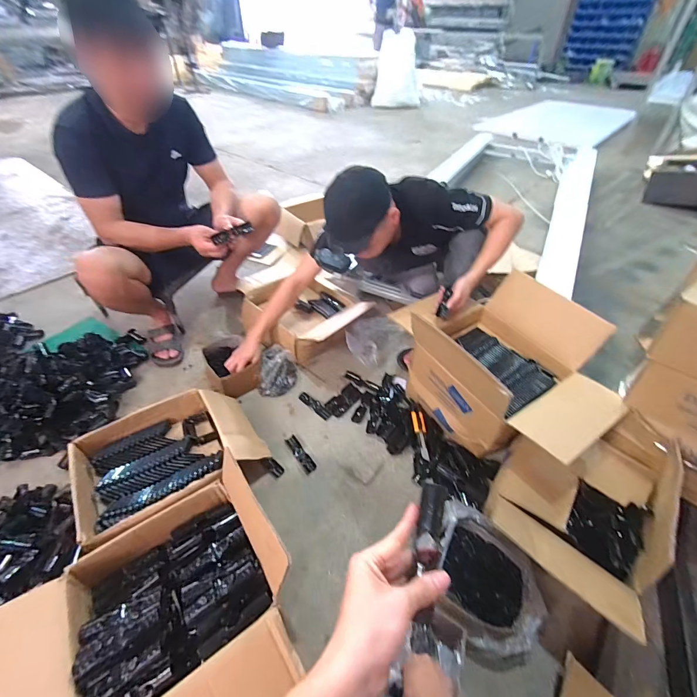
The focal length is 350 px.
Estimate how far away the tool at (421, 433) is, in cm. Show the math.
Opposite edges: (415, 411), (426, 460)
Physical size parallel to the image plane ~ 14.6 cm
Size in the image = sqrt((426 - 415)**2 + (460 - 411)**2) = 50 px
Depth = focal length * physical size / size in the image = 350 * 14.6 / 50 = 102.2 cm
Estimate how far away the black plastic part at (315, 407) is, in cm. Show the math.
Opposite edges: (301, 392), (331, 417)
Physical size parallel to the image plane ~ 12.5 cm
Size in the image = sqrt((331 - 301)**2 + (417 - 392)**2) = 39 px
Depth = focal length * physical size / size in the image = 350 * 12.5 / 39 = 112.2 cm
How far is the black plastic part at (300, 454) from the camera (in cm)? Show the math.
Opposite edges: (288, 437), (312, 472)
Physical size parallel to the image plane ~ 12.0 cm
Size in the image = sqrt((312 - 288)**2 + (472 - 437)**2) = 42 px
Depth = focal length * physical size / size in the image = 350 * 12.0 / 42 = 100.0 cm
